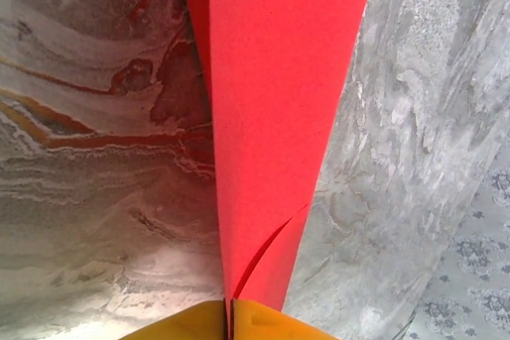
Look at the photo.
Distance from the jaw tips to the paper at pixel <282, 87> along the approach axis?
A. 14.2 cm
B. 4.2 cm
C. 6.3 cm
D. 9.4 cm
B.
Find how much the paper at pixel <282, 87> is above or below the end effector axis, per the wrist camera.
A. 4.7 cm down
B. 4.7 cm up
B.
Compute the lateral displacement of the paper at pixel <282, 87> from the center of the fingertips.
1.5 cm to the right
